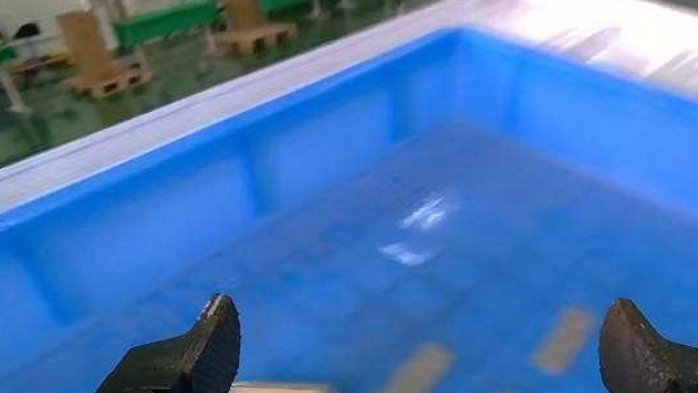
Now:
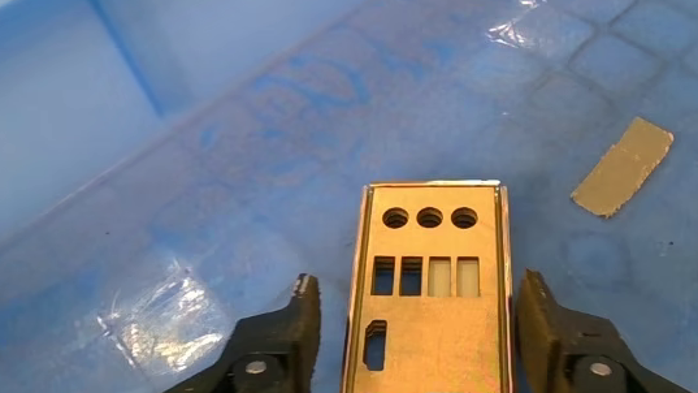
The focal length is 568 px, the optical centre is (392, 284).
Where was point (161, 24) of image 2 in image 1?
[67, 259]
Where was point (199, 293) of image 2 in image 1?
out of view
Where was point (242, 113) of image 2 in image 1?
[126, 325]
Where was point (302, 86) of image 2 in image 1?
[179, 304]
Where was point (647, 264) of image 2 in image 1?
out of view
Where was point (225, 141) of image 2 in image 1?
[107, 347]
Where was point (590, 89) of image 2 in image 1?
[398, 318]
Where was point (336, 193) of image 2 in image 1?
out of view
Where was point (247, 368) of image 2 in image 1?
on the gripper
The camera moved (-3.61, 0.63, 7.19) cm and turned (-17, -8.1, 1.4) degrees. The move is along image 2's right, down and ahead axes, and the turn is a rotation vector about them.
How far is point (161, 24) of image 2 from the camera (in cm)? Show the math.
Same point in image 1: (67, 259)
Lens distortion: small
With the camera's turn undone = (67, 259) rotated by (17, 8.1, -1.4) degrees = (150, 98)
Disparity in y = 98 - 24 = 74 px
Pixels from centre = 98 - 284 = -186 px
Depth = (focal length · move down - pixels from centre · move ahead) / disparity = (568 · 0.63 - (-186) · 7.19) / 74 = (357.84 - (-1337.34)) / 74 = 1695.18 / 74 = 22.9 cm
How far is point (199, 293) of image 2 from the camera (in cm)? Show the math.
Same point in image 1: out of view, so can't triangulate
Depth by eye ≈ 20.2 cm
